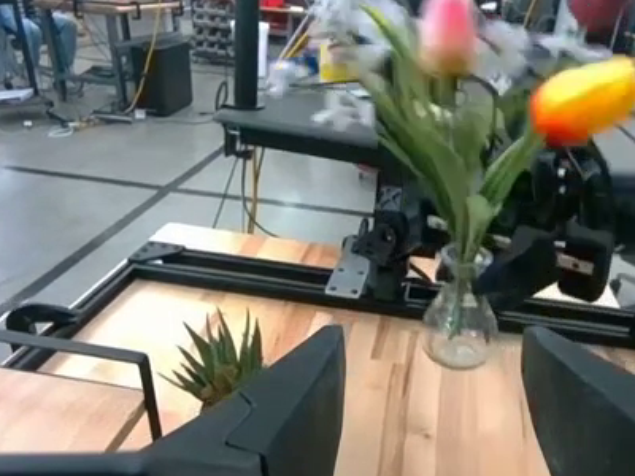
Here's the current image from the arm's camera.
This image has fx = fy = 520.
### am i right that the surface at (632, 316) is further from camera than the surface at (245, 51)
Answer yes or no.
no

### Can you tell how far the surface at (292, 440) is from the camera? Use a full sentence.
The z-distance from the camera to the surface at (292, 440) is 7cm.

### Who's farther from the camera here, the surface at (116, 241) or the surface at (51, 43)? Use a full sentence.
Depth comparison of the surface at (116, 241) and the surface at (51, 43): the farther is the surface at (51, 43).

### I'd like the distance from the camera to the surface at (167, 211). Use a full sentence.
The range from the camera to the surface at (167, 211) is 294cm.

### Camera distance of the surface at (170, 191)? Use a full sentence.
The estimated depth of the surface at (170, 191) from the camera is 319cm.

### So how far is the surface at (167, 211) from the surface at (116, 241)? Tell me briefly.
Straight-line distance, the surface at (167, 211) to the surface at (116, 241): 39cm.

